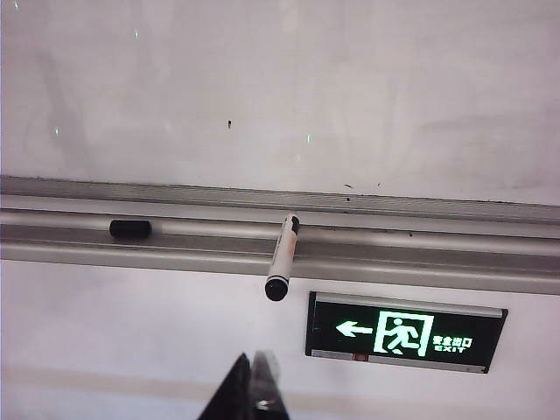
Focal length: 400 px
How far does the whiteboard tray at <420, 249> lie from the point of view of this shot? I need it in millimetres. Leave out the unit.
346
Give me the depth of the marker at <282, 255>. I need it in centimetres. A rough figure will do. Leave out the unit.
29
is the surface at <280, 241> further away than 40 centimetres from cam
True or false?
False
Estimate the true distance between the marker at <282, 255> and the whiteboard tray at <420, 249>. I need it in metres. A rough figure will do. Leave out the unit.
0.13
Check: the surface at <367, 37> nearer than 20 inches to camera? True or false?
True
